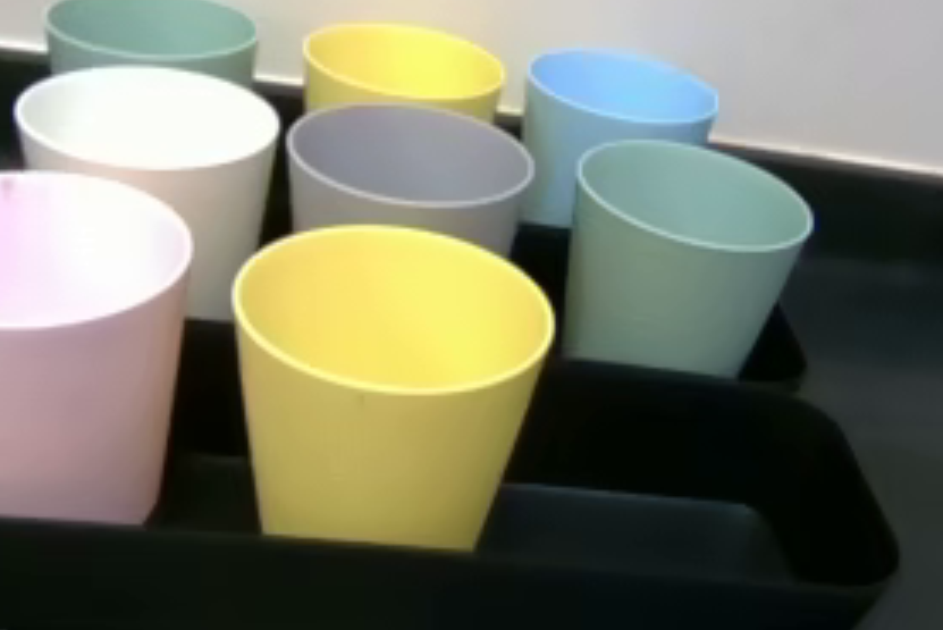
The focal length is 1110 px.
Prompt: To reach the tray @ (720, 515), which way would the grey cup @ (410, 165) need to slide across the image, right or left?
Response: right

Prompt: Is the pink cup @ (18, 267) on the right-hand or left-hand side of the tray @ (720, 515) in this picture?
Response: left

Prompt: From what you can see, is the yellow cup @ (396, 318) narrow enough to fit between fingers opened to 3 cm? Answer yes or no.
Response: No

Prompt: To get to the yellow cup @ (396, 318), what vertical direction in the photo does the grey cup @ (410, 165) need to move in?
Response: down

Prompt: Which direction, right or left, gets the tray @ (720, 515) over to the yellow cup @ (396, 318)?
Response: left

